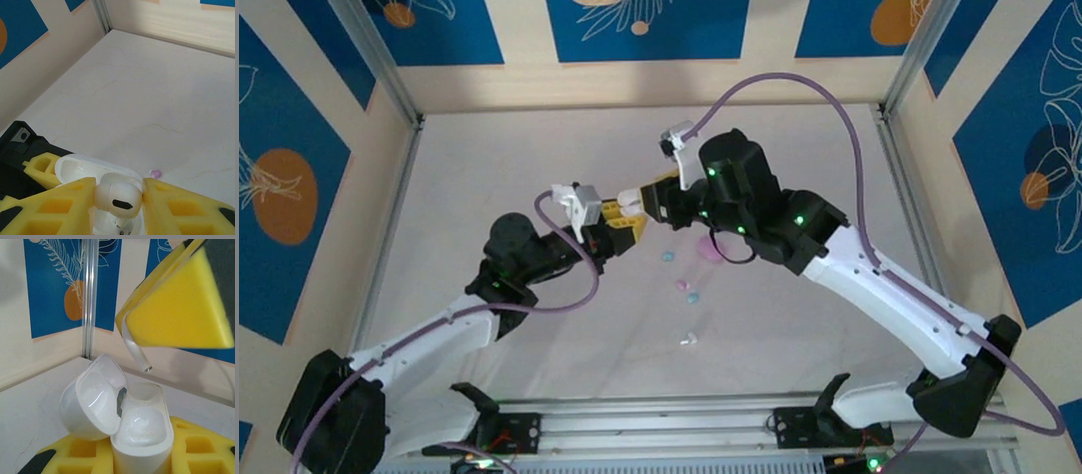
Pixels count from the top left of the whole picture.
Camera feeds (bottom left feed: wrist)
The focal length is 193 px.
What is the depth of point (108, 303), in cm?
80.1
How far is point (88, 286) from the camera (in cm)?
78.7
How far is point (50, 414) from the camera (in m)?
0.499
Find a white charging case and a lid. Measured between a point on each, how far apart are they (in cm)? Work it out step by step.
White charging case: pixel (140, 431), depth: about 6.2 cm
Lid: pixel (93, 398), depth: about 6.2 cm
Difference in the image plane: about 1.9 cm
Depth difference = 6.2 - 6.2 = 0.0 cm
Distance = sqrt(difference in the image plane^2 + depth difference^2) = sqrt(1.9^2 + 0.0^2) = 1.9 cm
